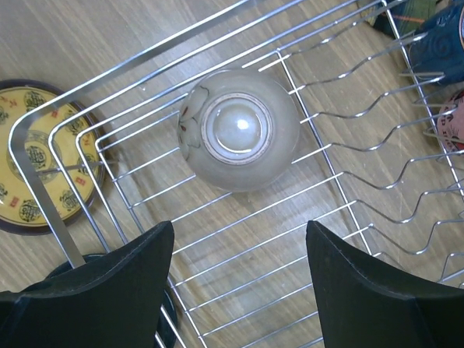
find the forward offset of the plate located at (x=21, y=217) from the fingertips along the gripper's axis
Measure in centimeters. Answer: 9.8cm more.
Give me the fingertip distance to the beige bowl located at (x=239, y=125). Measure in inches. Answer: Distance is 4.0in.
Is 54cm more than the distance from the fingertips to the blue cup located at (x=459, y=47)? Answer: yes
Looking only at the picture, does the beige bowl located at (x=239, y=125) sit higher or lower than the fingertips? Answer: In the picture, the beige bowl located at (x=239, y=125) appears higher than the fingertips.
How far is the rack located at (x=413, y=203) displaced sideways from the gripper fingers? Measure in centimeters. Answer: About 18.2cm to the right.
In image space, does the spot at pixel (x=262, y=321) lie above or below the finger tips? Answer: In the frame, the spot at pixel (x=262, y=321) is below the finger tips.
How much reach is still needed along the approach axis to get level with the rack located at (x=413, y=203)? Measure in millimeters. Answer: Still 116mm.
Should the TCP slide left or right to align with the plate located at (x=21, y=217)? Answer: The answer is left.
